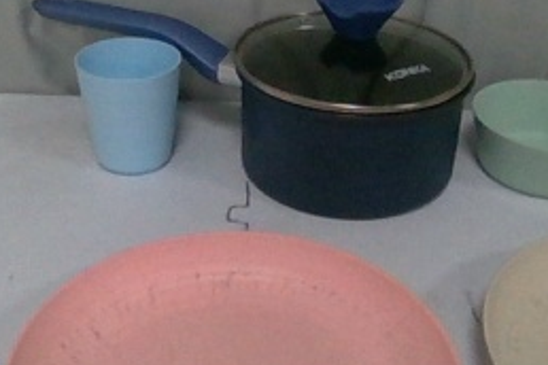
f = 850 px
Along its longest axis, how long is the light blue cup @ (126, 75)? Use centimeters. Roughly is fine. Lengthwise, the light blue cup @ (126, 75) comes in at around 10 cm.
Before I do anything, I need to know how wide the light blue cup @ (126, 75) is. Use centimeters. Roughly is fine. The width across the light blue cup @ (126, 75) works out to 6 cm.
